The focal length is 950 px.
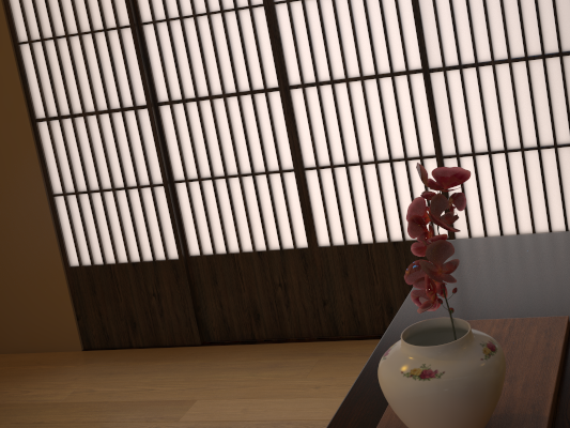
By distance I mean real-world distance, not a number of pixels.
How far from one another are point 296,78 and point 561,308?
183 inches

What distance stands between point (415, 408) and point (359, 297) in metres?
3.07

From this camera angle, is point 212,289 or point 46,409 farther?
point 212,289

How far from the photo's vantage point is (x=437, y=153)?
403cm

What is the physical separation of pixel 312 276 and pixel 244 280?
1.15ft

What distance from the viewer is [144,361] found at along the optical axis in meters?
4.70

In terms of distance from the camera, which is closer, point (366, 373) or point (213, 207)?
point (366, 373)

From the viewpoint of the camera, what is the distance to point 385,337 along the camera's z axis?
74.7 inches

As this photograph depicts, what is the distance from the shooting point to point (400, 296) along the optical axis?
14.2 feet

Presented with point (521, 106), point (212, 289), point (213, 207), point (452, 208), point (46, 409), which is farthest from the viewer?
point (213, 207)

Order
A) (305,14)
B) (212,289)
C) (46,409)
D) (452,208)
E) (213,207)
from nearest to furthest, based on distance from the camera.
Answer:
(452,208) < (305,14) < (46,409) < (212,289) < (213,207)

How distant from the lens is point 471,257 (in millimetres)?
2249

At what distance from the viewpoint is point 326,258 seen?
4.41 m

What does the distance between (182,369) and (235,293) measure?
43cm

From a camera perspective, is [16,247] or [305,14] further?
[16,247]

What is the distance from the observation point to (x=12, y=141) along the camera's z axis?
478 cm

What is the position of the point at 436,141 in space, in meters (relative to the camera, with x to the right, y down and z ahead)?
(0.65, -0.31, 4.01)

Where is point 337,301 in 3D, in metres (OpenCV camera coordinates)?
(0.25, 0.40, 4.46)

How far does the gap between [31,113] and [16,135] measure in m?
0.14

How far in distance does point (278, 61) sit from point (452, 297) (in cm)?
237

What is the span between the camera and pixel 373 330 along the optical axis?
4.43 metres

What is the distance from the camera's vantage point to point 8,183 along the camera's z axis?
192 inches

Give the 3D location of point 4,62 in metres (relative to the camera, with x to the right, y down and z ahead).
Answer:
(-1.35, -0.73, 4.66)
